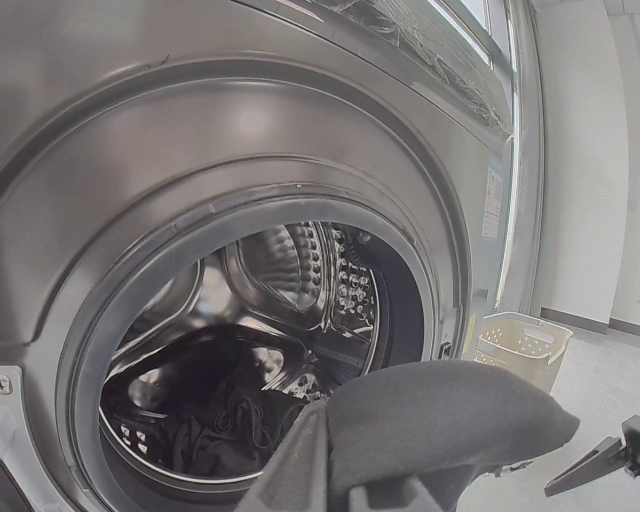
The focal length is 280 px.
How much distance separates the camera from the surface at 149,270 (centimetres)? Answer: About 11.8cm
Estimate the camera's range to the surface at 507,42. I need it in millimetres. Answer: About 1562mm
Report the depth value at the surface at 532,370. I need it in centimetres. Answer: About 52.2cm
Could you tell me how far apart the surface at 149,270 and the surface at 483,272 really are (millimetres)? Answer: About 366mm
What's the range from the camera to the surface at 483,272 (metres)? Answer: About 0.333m
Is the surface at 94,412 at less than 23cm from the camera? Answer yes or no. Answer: Yes
